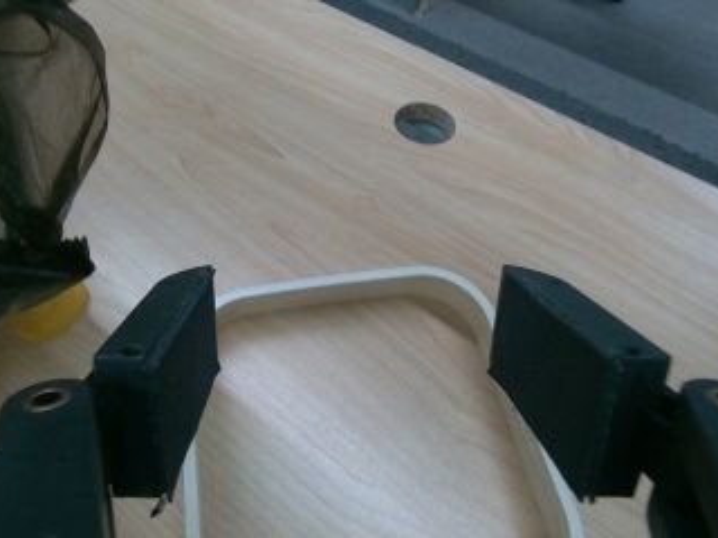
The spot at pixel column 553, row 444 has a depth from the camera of 0.087 m.
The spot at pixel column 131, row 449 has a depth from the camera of 0.066 m.
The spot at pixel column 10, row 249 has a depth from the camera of 0.139 m.
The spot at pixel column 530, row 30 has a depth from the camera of 1.564 m.
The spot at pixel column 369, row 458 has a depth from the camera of 0.255 m.
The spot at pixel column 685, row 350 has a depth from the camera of 0.312 m.
